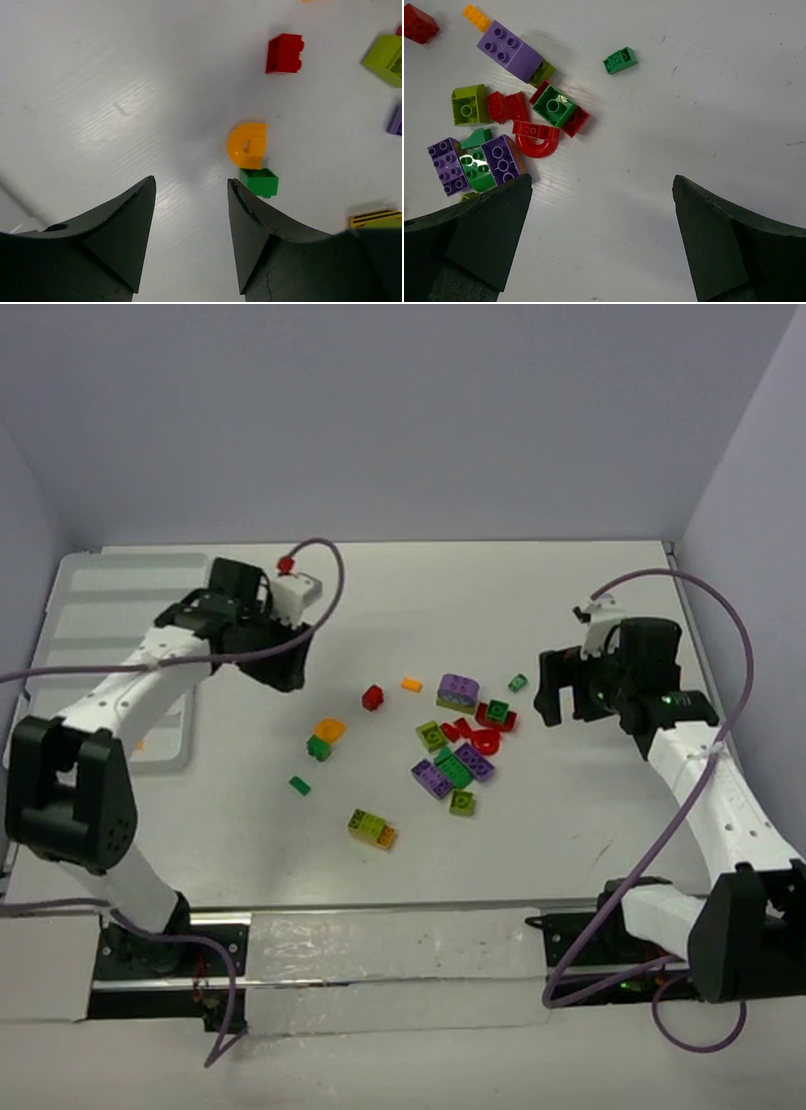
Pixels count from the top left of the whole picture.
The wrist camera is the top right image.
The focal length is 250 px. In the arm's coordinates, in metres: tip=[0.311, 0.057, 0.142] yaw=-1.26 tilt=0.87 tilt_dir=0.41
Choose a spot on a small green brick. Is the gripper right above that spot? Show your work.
Small green brick: at (619, 60)
Where the gripper would land: (620, 164)
Offset right in the picture ~ 0.000 m
Offset up in the picture ~ 0.112 m
Picture right, in the arm's axes = (cos(yaw), sin(yaw)) = (cos(-1.26), sin(-1.26)) = (0.306, -0.952)
Picture up, in the arm's axes = (-sin(yaw), cos(yaw)) = (0.952, 0.306)
Move = offset right * picture right + offset up * picture up = 0.000 * (0.306, -0.952) + 0.112 * (0.952, 0.306) = (0.107, 0.034) m
Target = tip + move = (0.311, 0.057) + (0.107, 0.034) = (0.418, 0.091) m
Distance to move = sqrt(0.107**2 + 0.034**2) = 0.112 m
Lined up (within 0.02 m)? 0.112 >= 0.02, so no
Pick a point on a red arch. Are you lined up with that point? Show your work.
Red arch: at (537, 140)
Where the gripper would land: (620, 164)
Offset right in the picture ~ -0.097 m
Offset up in the picture ~ 0.028 m
Picture right, in the arm's axes = (cos(yaw), sin(yaw)) = (cos(-1.26), sin(-1.26)) = (0.306, -0.952)
Picture up, in the arm's axes = (-sin(yaw), cos(yaw)) = (0.952, 0.306)
Move = offset right * picture right + offset up * picture up = -0.097 * (0.306, -0.952) + 0.028 * (0.952, 0.306) = (-0.003, 0.101) m
Target = tip + move = (0.311, 0.057) + (-0.003, 0.101) = (0.308, 0.158) m
Distance to move = sqrt((-0.003)**2 + 0.101**2) = 0.101 m
Lined up (within 0.02 m)? 0.101 >= 0.02, so no
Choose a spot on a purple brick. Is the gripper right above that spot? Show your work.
Purple brick: at (509, 50)
Where the gripper would land: (620, 164)
Offset right in the picture ~ -0.102 m
Offset up in the picture ~ 0.111 m
Picture right, in the arm's axes = (cos(yaw), sin(yaw)) = (cos(-1.26), sin(-1.26)) = (0.306, -0.952)
Picture up, in the arm's axes = (-sin(yaw), cos(yaw)) = (0.952, 0.306)
Move = offset right * picture right + offset up * picture up = -0.102 * (0.306, -0.952) + 0.111 * (0.952, 0.306) = (0.074, 0.131) m
Target = tip + move = (0.311, 0.057) + (0.074, 0.131) = (0.385, 0.188) m
Distance to move = sqrt(0.074**2 + 0.131**2) = 0.150 m
Lined up (within 0.02 m)? 0.150 >= 0.02, so no
